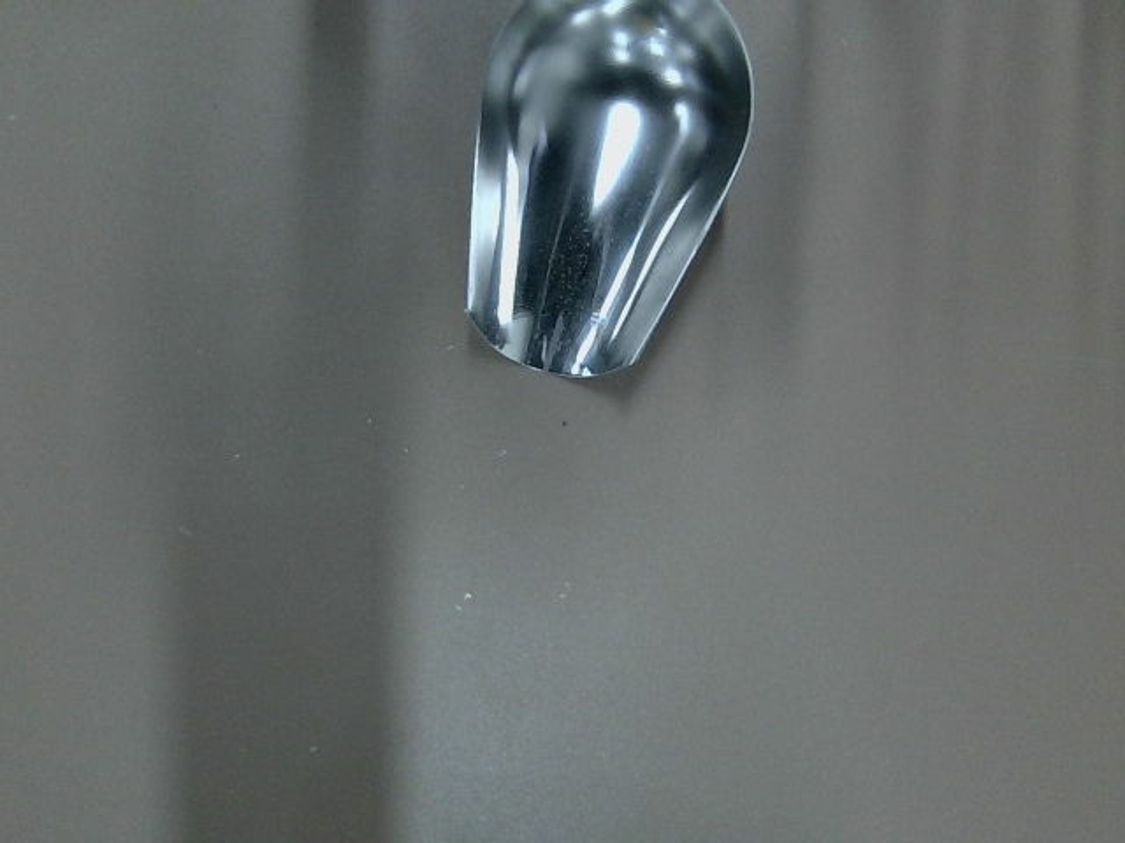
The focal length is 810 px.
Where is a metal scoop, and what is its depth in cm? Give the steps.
Pixel: (619, 100)
Edge pixels: (475, 176), (725, 194)
Size in pixels = sqrt((725 - 475)^2 + (194 - 176)^2) = 251 px
Actual size: about 9.3 cm
Depth = focal length * actual size / size in pixels = 810 * 9.3 / 251 = 30.0 cm
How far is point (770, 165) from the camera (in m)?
0.331
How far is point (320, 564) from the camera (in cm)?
32.5
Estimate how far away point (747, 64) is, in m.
0.285
